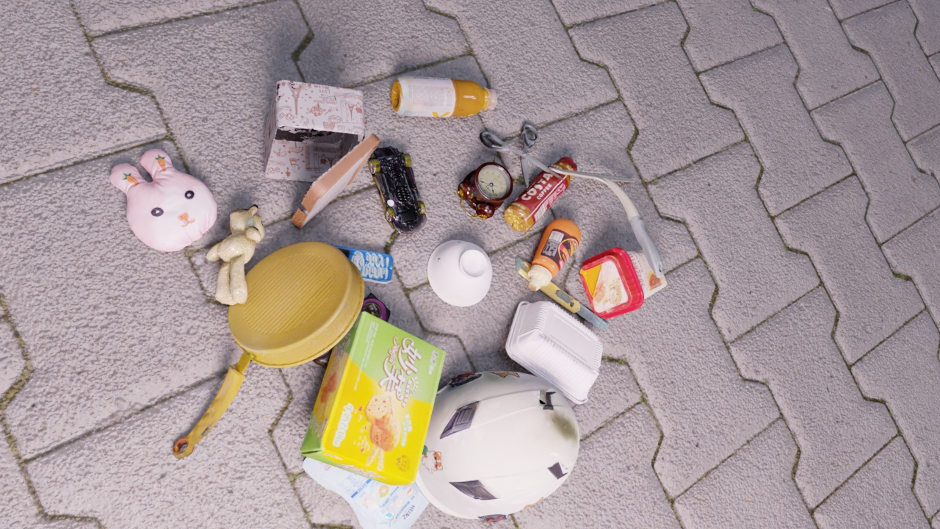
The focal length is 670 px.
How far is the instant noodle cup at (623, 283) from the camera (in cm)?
123.3
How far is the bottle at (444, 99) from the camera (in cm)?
119.8
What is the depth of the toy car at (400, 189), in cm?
113.0
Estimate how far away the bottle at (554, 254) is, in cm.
119.8
